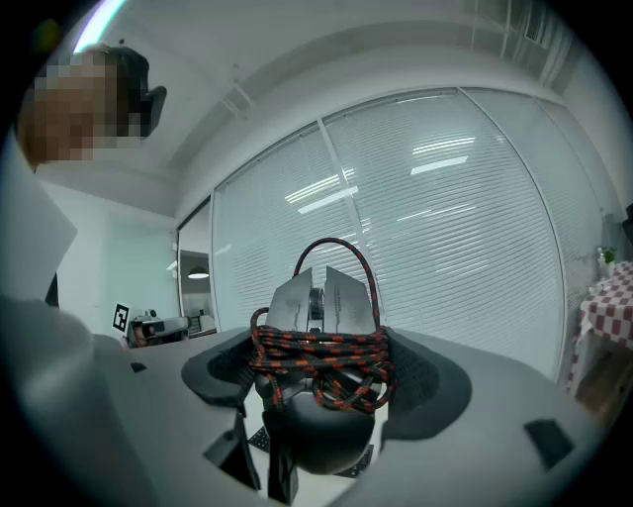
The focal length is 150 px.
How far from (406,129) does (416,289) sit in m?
0.945

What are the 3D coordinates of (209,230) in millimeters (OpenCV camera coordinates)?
(-953, -197, 1141)

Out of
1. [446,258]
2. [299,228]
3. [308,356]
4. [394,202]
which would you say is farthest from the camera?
[299,228]

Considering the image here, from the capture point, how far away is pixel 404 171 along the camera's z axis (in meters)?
0.672

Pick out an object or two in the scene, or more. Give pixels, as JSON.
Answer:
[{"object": "cord-wrapped mouse", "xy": [319, 307]}]

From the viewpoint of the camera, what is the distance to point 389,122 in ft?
2.407

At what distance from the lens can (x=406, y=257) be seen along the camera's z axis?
624 millimetres

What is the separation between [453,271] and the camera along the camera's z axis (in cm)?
53.6

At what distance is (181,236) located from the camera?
153.3 centimetres

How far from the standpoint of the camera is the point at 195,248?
5.945ft

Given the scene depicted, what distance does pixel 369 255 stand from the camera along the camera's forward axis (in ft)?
2.223

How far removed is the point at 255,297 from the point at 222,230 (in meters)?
0.659

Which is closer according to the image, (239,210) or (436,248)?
(436,248)

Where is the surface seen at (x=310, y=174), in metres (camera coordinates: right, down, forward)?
(-0.046, -0.491, 0.878)

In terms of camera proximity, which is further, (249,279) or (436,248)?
(249,279)

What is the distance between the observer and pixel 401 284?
615 millimetres

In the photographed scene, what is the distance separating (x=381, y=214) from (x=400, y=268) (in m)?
0.277

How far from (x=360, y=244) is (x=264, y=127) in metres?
1.359
